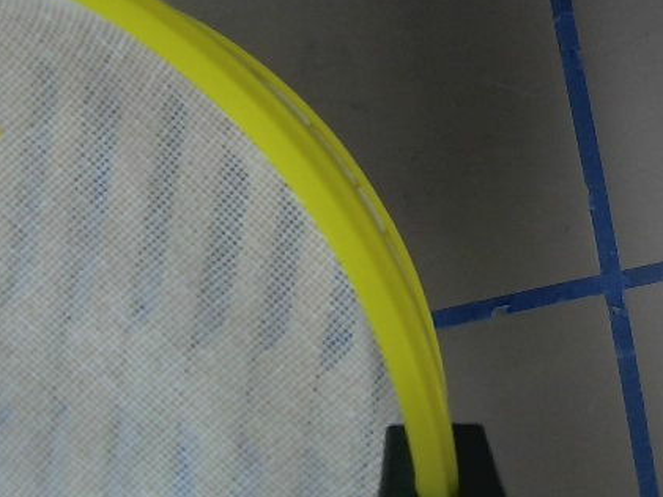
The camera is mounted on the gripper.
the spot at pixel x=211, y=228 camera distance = 0.164 m
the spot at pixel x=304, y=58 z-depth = 0.353 m
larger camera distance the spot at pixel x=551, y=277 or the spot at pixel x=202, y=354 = the spot at pixel x=551, y=277
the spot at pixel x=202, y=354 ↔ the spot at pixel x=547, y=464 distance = 0.274 m
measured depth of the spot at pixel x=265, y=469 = 0.173 m
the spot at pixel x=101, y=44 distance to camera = 0.155 m
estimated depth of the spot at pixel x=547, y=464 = 0.386 m
